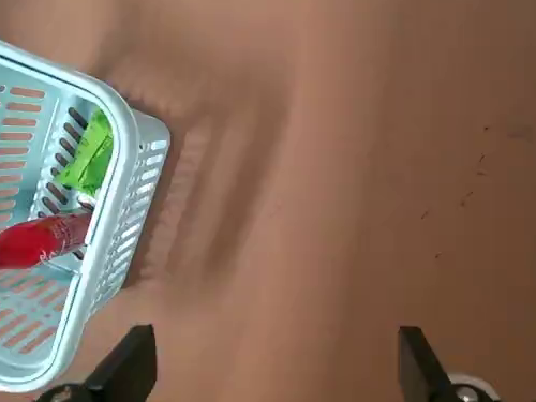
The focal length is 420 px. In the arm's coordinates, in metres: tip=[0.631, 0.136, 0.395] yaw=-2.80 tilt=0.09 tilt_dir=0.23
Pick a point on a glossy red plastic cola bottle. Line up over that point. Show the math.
Glossy red plastic cola bottle: pixel (30, 242)
Spot straight below the gripper: (323, 195)
Error right in the image ~ -0.311 m
Error up in the image ~ -0.036 m
Image right, in the arm's axes = (cos(yaw), sin(yaw)) = (cos(-2.80), sin(-2.80)) = (-0.942, -0.335)
Image up, in the arm's axes = (-sin(yaw), cos(yaw)) = (0.335, -0.942)
Move = error right * image right + error up * image up = -0.311 * (-0.942, -0.335) + (-0.036) * (0.335, -0.942) = (0.281, 0.138) m
New position = tip + move = (0.631, 0.136) + (0.281, 0.138) = (0.912, 0.274) m
Distance to move = sqrt(0.281**2 + 0.138**2) = 0.313 m
Lined up already (within 0.02 m)? 0.313 >= 0.02, so no
